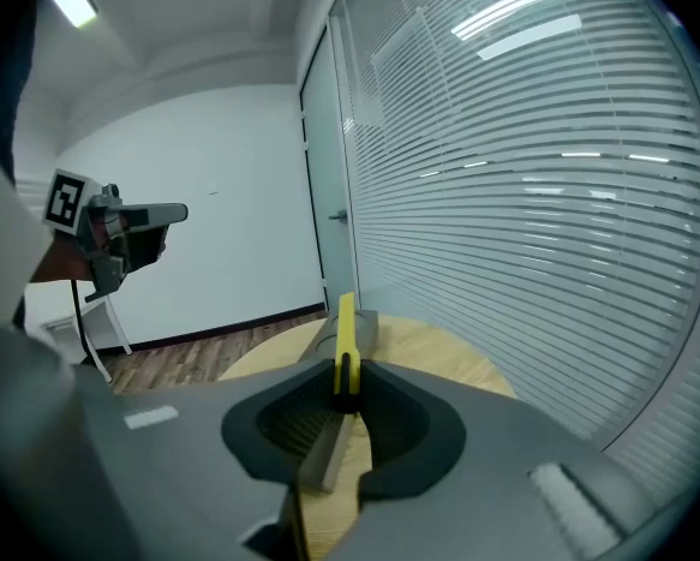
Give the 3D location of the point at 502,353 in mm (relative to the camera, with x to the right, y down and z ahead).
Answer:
(364, 179, 346)

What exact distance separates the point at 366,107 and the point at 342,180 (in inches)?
16.19

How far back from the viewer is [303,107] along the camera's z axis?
1.265 metres

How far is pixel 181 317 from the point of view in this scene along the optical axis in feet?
4.880

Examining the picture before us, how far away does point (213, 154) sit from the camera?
3.848 ft

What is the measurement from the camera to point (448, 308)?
487 mm

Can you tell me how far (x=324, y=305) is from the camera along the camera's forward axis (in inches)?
82.19

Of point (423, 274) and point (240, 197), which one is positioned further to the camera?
point (240, 197)

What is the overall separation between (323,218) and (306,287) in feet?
2.685

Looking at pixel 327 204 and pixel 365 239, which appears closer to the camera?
pixel 365 239

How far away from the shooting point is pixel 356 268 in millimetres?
993

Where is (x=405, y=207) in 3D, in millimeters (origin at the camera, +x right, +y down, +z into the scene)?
(180, -237, 552)

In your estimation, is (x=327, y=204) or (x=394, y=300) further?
(x=327, y=204)

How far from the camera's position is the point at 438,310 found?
52.6 cm

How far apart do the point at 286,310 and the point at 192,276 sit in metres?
1.028

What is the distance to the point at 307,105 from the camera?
1.132 meters

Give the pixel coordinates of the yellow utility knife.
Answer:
(343,338)

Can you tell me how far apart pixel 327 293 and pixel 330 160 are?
1316mm
